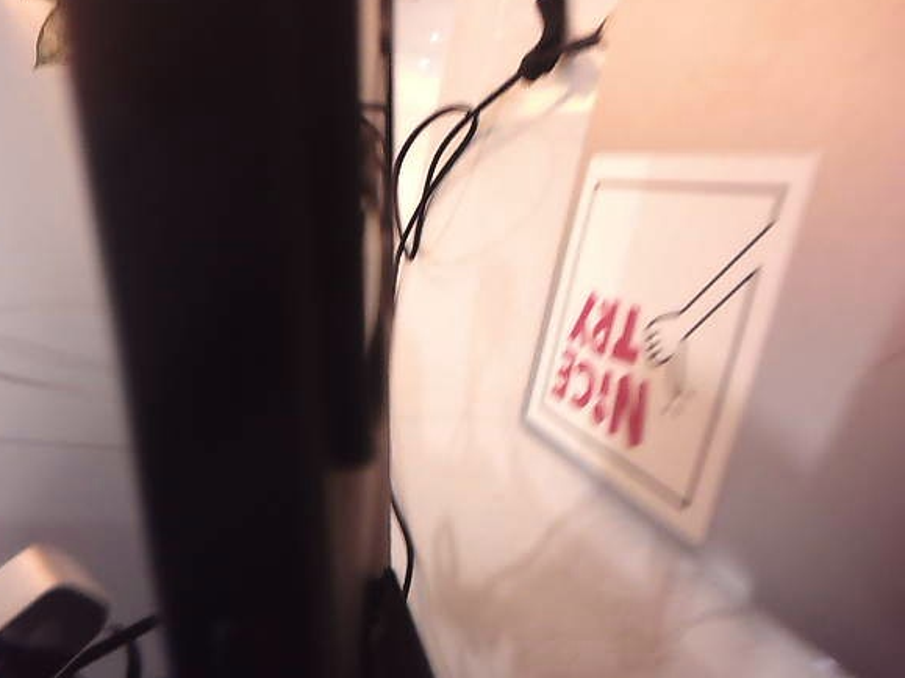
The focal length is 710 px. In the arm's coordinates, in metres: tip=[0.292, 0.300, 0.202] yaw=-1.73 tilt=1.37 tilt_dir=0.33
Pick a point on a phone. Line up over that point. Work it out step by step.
Phone: at (216, 344)
Spot straight below the gripper: (866, 641)
Error right in the picture: about 0.041 m, ignoring height (the point only appears left of the landing spot because of the viewpoint)
Error up in the picture: about 0.014 m
Picture right, in the arm's axes = (cos(yaw), sin(yaw)) = (cos(-1.73), sin(-1.73)) = (-0.159, -0.987)
Picture up, in the arm's axes = (-sin(yaw), cos(yaw)) = (0.987, -0.159)
Move = error right * picture right + error up * picture up = 0.041 * (-0.159, -0.987) + 0.014 * (0.987, -0.159) = (0.007, -0.043) m
New position = tip + move = (0.292, 0.300) + (0.007, -0.043) = (0.299, 0.257) m
Distance to move = sqrt(0.007^2 + (-0.043)^2) = 0.044 m
Already lined up (within 0.02 m)? 0.044 >= 0.02, so no
